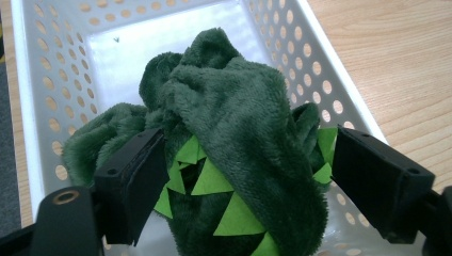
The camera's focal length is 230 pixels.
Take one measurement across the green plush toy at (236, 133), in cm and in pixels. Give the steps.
Physical span: about 9.5 cm
Endpoints: (170, 225), (280, 74)
Span in pixels = sqrt((280 - 170)^2 + (225 - 74)^2) = 187 px
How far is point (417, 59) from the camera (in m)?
0.221
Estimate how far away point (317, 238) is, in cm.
9.5
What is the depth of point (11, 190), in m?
0.762
